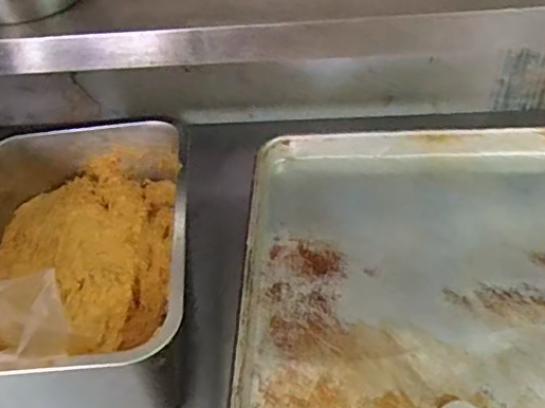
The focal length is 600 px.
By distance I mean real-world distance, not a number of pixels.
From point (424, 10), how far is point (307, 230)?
24.6 cm

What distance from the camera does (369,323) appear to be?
0.534 metres

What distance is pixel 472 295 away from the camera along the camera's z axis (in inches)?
21.63

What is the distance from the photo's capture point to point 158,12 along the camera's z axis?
2.450 ft

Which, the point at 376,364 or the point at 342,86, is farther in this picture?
the point at 342,86

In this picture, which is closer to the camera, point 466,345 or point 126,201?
point 466,345

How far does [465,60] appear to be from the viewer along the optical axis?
0.946 metres

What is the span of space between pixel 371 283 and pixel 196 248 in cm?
30.7

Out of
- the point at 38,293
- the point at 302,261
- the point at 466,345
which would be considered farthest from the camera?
the point at 302,261

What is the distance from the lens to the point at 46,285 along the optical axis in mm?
466

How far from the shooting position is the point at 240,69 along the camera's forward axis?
905 mm

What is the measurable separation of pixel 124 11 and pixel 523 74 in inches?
24.07

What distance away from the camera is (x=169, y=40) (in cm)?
61.7

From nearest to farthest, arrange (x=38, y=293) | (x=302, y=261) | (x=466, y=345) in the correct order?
(x=38, y=293)
(x=466, y=345)
(x=302, y=261)

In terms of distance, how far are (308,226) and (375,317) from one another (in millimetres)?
125

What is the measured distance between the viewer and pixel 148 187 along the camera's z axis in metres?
0.787

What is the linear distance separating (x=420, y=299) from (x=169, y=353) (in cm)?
28.1

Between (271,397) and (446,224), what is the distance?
0.842ft

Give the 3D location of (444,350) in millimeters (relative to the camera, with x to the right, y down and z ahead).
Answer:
(140, 120, 508)

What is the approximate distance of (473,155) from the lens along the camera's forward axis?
67.2cm

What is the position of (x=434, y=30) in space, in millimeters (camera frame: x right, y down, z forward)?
(160, -173, 609)

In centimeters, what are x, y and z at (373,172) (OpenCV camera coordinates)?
(11.2, -3.5, 68.7)

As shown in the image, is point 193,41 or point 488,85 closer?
point 193,41
